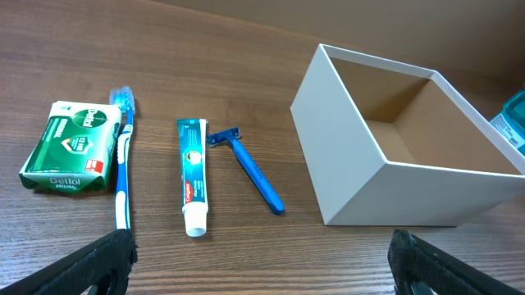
The gap from the gripper tips to the toothpaste tube at column 192, row 126 is around 8.6in.
